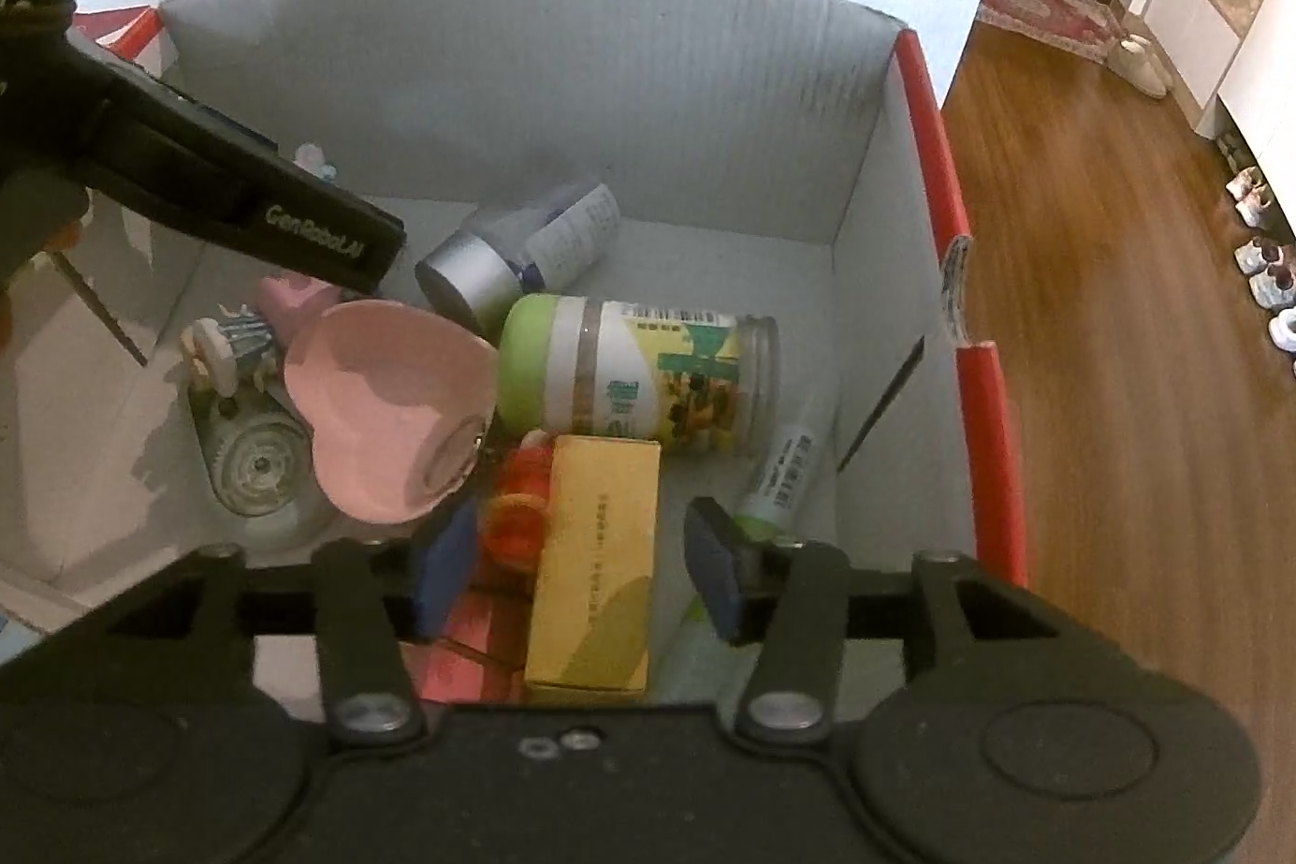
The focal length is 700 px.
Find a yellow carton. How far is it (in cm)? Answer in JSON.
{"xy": [589, 624], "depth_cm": 16.7}
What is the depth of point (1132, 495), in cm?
97.6
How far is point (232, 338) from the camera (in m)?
0.21
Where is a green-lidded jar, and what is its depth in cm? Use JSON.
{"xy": [682, 379], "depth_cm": 19.3}
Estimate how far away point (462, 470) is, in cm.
20.1
